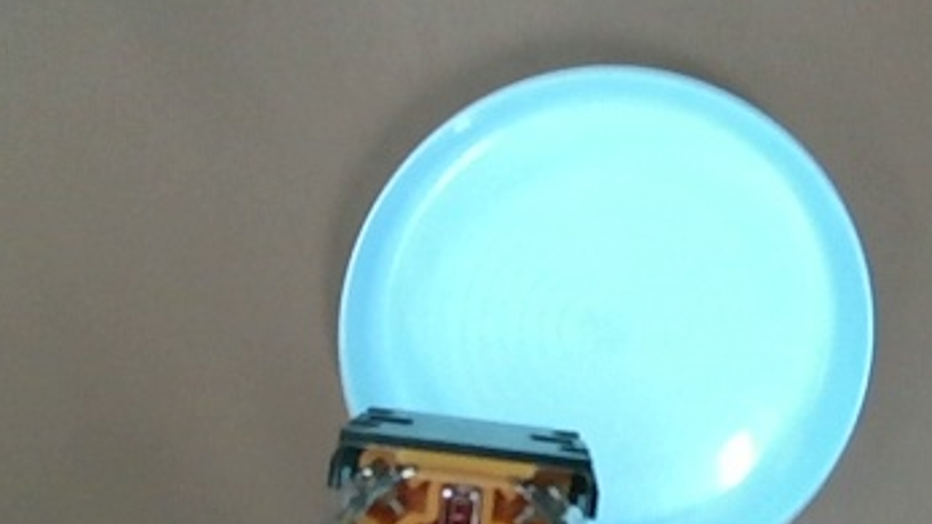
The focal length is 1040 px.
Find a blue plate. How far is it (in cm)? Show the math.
Location: (611, 256)
Opposite edges: (407, 164), (842, 451)
Apparent span = sqrt((842 - 407)^2 + (451 - 164)^2) = 521 px
Real span: about 18.3 cm
Depth = focal length * real span / apparent span = 1040 * 18.3 / 521 = 36.5 cm
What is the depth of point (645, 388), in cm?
37.9
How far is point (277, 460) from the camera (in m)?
0.384
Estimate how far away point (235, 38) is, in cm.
36.1
